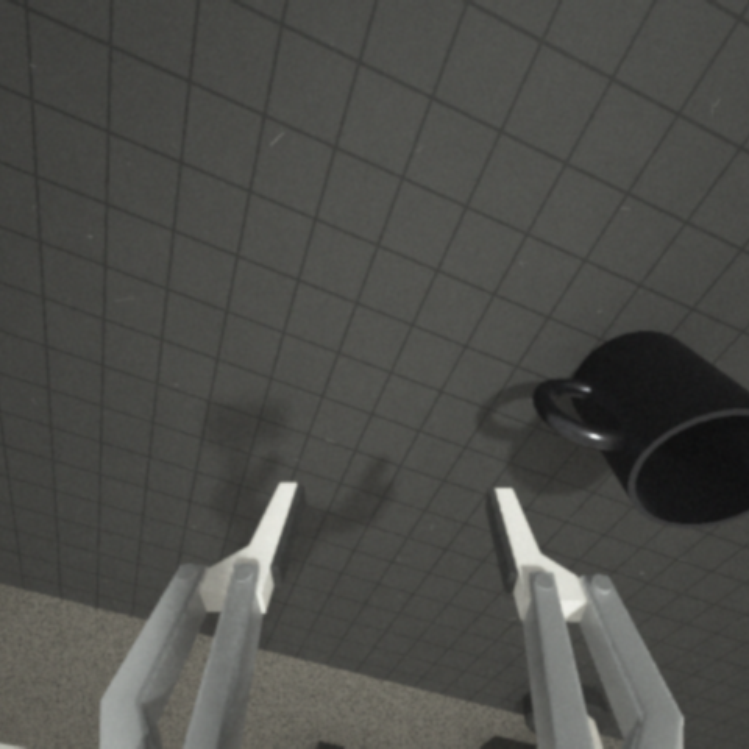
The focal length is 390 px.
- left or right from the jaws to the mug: Right
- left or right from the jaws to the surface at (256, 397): Left
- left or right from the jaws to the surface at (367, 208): Left
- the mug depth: 176 mm
